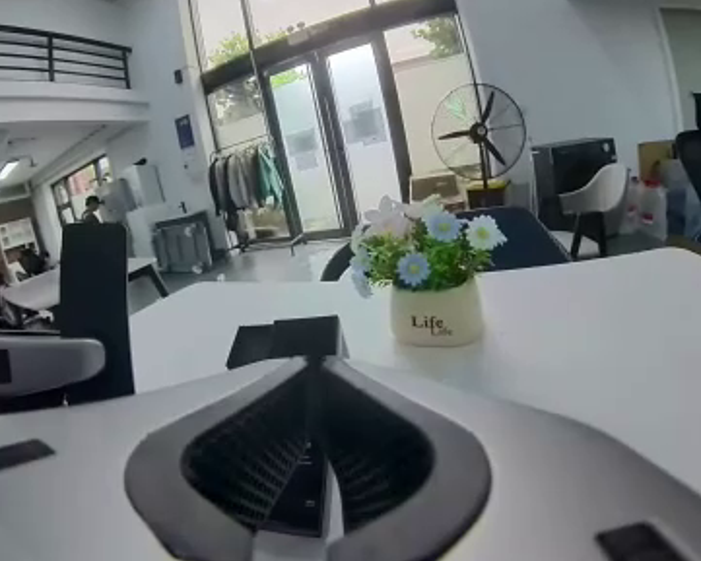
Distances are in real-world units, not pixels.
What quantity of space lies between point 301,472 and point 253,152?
136.76 inches

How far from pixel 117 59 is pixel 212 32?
5.408 ft

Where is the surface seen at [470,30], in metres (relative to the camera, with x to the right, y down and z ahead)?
(1.295, -2.409, 2.174)

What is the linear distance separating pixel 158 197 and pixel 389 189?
3415 millimetres

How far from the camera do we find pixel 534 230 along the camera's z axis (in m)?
0.627

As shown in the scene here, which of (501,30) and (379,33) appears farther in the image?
(379,33)

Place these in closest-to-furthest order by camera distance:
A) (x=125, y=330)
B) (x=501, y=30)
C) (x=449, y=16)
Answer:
(x=125, y=330), (x=501, y=30), (x=449, y=16)

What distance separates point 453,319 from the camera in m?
0.352

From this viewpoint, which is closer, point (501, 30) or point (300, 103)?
point (501, 30)

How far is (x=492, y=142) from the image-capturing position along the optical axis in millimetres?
2114

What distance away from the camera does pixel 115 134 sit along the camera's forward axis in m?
3.554

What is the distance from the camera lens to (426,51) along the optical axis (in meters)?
2.624

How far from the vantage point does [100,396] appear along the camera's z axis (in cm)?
13.7

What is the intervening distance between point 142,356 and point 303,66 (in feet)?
12.188

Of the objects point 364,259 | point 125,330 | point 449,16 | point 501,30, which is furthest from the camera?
point 449,16

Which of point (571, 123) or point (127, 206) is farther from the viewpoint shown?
point (127, 206)

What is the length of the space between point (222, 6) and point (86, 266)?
4780 mm

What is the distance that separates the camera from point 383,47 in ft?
8.785

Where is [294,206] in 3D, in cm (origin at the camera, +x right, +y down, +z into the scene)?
(-74.2, -96.5, 372.3)

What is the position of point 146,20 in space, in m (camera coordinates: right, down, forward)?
(-3.059, -3.793, 2.655)

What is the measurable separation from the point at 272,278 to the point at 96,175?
450.8 centimetres

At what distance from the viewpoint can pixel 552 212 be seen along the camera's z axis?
1.441m

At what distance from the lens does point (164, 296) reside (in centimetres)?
132.8
